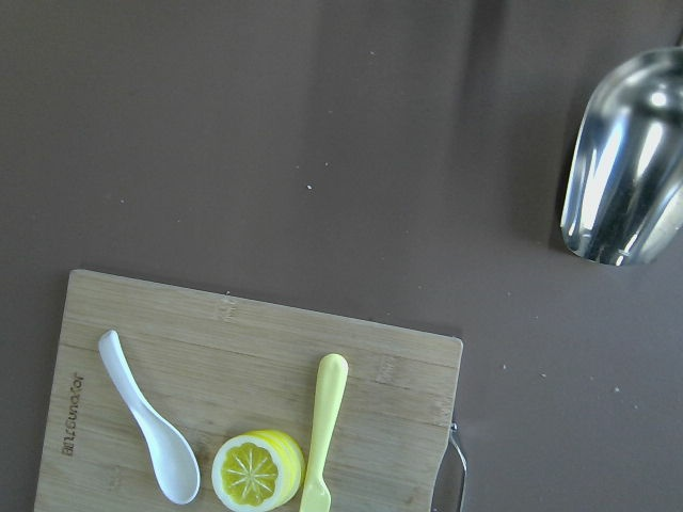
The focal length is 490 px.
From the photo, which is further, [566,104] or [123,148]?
[123,148]

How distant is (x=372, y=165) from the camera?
0.393 metres

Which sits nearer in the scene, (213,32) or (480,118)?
(480,118)

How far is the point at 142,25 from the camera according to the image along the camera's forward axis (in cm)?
42.6

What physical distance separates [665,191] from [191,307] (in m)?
0.358

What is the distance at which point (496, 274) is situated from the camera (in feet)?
1.234

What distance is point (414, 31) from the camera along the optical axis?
389 mm

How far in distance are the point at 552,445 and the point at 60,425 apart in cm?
39.6

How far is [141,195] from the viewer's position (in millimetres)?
424

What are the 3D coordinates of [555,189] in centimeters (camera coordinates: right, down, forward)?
(16.0, -4.9, 37.1)

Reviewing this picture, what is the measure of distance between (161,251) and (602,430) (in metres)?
0.374

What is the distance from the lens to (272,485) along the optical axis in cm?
36.2

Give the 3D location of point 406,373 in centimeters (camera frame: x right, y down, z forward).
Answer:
(4.7, 8.9, 36.9)

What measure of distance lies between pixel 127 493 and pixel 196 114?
0.318 metres

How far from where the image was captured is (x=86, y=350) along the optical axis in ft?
1.347

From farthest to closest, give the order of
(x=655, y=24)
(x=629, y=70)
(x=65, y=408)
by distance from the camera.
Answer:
(x=65, y=408), (x=655, y=24), (x=629, y=70)

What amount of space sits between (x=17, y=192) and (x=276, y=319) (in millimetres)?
270

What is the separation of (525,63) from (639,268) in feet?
0.574

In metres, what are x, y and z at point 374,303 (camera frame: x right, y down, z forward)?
(0.025, 0.039, 0.390)

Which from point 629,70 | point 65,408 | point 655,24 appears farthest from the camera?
point 65,408

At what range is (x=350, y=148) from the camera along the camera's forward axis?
1.298 ft

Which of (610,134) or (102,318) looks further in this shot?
(102,318)

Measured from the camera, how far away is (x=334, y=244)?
1.299ft
